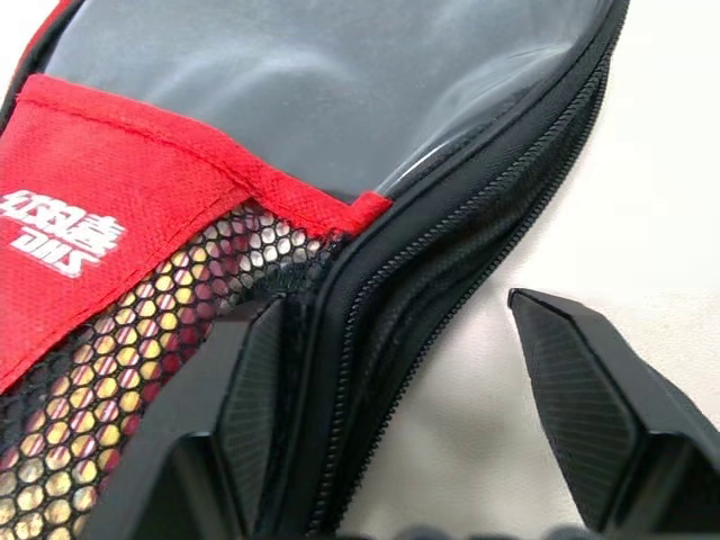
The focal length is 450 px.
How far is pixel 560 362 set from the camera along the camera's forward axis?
7.8 centimetres

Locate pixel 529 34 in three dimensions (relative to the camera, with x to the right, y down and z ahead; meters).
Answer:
(0.049, -0.065, 0.122)

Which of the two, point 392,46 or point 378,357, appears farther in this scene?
point 392,46

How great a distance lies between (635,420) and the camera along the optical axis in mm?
60

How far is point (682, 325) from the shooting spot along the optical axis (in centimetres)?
10.8

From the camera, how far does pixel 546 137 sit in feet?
0.337

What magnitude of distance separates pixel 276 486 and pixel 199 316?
0.037 metres

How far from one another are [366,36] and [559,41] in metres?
0.054

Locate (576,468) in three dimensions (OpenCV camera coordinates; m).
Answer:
(0.037, 0.033, 0.074)

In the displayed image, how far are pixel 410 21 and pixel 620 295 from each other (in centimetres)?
9.7

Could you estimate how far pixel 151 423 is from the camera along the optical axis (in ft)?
0.196

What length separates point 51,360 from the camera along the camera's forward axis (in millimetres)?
87

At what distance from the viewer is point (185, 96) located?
128 mm

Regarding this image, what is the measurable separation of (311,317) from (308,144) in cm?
4.9

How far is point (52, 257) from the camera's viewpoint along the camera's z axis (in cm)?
10.2

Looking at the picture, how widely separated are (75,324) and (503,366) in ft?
0.311

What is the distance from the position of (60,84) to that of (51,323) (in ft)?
0.259

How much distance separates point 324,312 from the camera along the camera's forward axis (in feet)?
0.296

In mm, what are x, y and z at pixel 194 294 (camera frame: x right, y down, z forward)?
(-33, 5, 93)
